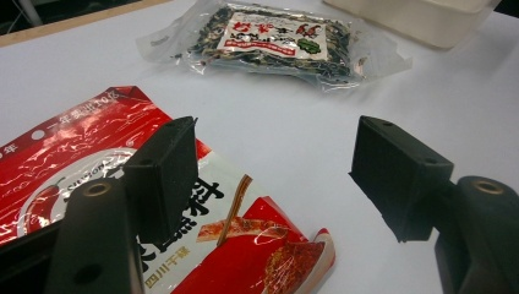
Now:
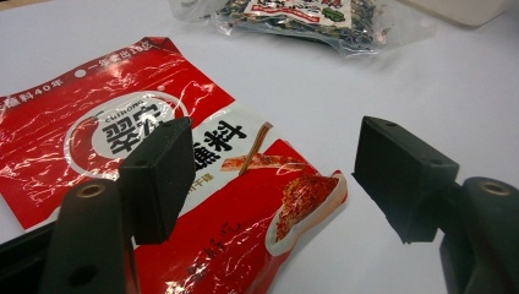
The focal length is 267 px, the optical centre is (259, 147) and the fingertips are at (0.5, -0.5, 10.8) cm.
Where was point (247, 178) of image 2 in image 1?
[226, 249]
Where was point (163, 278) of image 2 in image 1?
out of view
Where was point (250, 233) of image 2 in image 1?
out of view
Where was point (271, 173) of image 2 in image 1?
[251, 241]
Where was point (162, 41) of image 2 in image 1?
[129, 90]
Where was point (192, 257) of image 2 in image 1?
out of view
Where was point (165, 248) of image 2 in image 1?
out of view
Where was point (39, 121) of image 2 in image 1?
out of view
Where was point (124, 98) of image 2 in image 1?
[88, 159]
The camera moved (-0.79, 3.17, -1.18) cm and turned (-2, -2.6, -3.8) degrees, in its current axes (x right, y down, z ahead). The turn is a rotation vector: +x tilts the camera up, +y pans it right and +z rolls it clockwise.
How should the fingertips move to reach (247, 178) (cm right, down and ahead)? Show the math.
In image 1: (226, 249)
Lens distortion: small
Without the rotation = (226, 249) rotated by (2, 2.6, 3.8) degrees = (232, 236)
Parallax in y = 236 - 178 = 58 px
Pixels from centre = 236 - 147 = 89 px
Depth = (focal length × move down - pixels from centre × move ahead) / parallax = (267 × 3.17 - 89 × (-1.18)) / 58 = (846.39 - (-105.02)) / 58 = 951.41 / 58 = 16.4 cm
Right of the camera = (x - centre x) × depth / focal length = (247 - 259) × 16.4 / 267 = -0.7 cm
Down from the camera = (y - centre y) × depth / focal length = (178 - 147) × 16.4 / 267 = 1.9 cm
Offset = (right, down, depth) - fingertips = (-0.7, 1.9, 16.4) - (0.5, -0.5, 10.8) = (-1.2, 2.4, 5.6) cm
Between the fingers? no
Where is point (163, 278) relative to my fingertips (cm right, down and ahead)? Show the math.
In image 1: out of view, so can't triangulate
Depth ≈ 11.8 cm
Right of the camera = (x - centre x) × depth / focal length = (163 - 259) × 11.8 / 267 = -4.2 cm
Down from the camera = (y - centre y) × depth / focal length = (278 - 147) × 11.8 / 267 = 5.8 cm
Offset = (right, down, depth) - fingertips = (-4.2, 5.8, 11.8) - (0.5, -0.5, 10.8) = (-4.7, 6.3, 1.0) cm
Between the fingers? no
